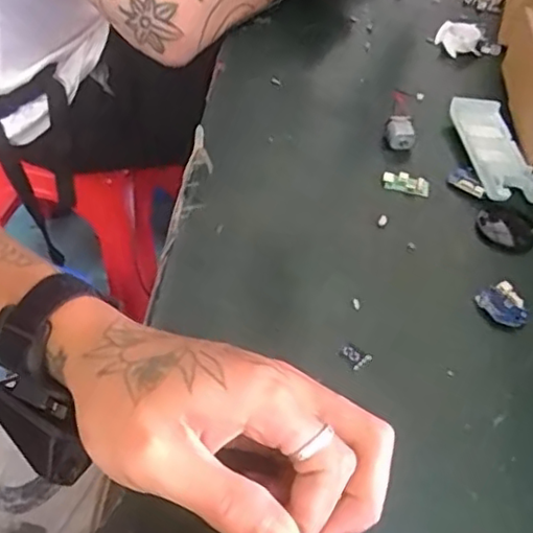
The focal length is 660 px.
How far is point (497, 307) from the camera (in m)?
0.388
